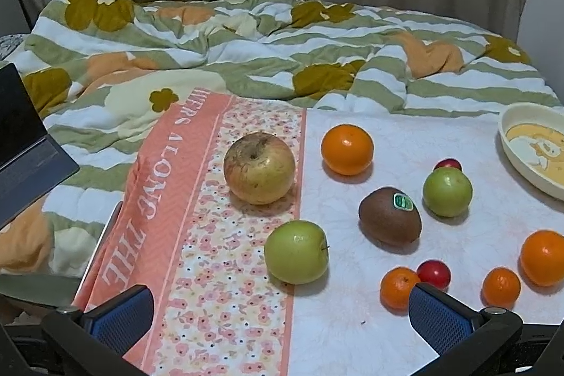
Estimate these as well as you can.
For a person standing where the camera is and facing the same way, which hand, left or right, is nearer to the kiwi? right
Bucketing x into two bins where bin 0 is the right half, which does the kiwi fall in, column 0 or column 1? column 0
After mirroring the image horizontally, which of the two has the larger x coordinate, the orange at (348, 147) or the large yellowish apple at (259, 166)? the large yellowish apple
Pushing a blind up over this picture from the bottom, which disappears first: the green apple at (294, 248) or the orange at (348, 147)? the green apple
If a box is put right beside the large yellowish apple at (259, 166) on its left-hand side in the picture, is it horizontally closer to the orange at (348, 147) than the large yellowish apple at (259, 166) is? no
